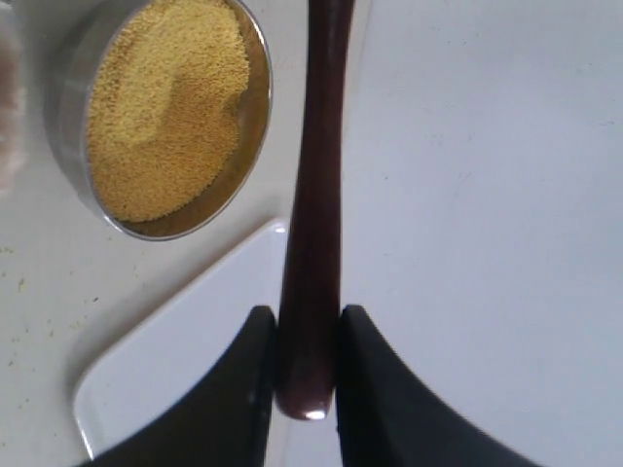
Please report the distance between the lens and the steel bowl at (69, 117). The camera is separated from the steel bowl at (69, 117) by 8 in.
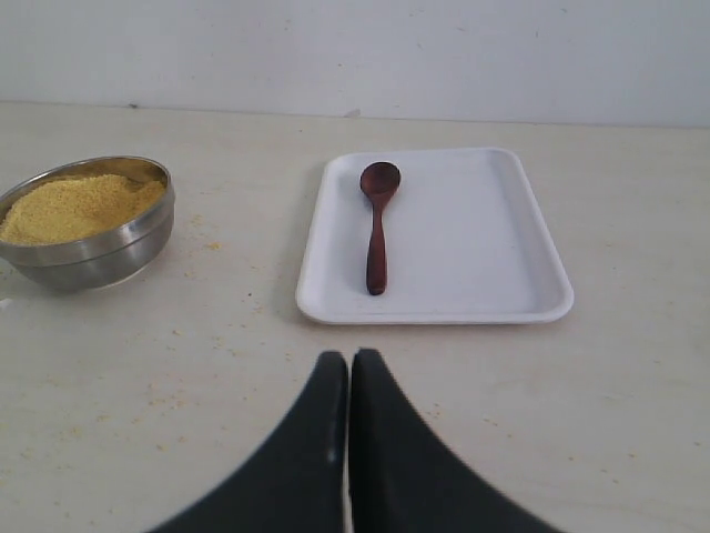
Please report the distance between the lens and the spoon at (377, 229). The camera is separated from the spoon at (377, 229) by 18 in.
